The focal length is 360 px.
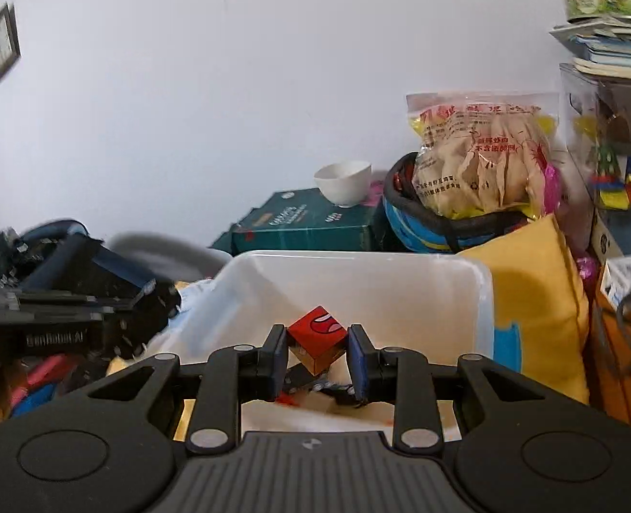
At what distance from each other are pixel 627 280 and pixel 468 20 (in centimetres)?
44.0

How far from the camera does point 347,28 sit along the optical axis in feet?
1.629

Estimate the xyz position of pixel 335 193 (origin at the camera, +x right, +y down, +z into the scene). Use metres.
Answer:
(0.030, -0.098, 0.551)

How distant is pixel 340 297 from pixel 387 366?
0.260m

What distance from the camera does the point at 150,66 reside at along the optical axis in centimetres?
60.9

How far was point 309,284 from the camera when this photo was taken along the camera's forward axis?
36.2cm

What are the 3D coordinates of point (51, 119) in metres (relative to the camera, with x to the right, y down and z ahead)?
(-0.724, -0.370, 0.731)

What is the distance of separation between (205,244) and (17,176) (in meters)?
0.794

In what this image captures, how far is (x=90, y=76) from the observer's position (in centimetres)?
64.2

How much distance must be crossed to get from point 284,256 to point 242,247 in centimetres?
28.4

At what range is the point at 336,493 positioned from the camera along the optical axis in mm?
45

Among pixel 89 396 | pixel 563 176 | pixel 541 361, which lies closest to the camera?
pixel 89 396

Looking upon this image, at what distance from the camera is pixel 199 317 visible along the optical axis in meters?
0.322

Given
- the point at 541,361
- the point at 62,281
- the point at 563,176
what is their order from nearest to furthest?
the point at 541,361 < the point at 563,176 < the point at 62,281

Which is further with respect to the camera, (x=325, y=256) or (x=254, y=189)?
(x=254, y=189)

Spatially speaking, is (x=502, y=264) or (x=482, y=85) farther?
(x=482, y=85)

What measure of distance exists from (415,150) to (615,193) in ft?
1.112

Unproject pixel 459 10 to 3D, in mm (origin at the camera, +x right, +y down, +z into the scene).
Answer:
(221, -379, 426)

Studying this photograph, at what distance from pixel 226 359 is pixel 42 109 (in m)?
1.059

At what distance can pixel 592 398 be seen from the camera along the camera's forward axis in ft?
0.915

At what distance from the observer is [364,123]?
577 millimetres

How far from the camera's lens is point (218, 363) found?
0.086 m

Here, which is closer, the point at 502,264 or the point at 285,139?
the point at 502,264
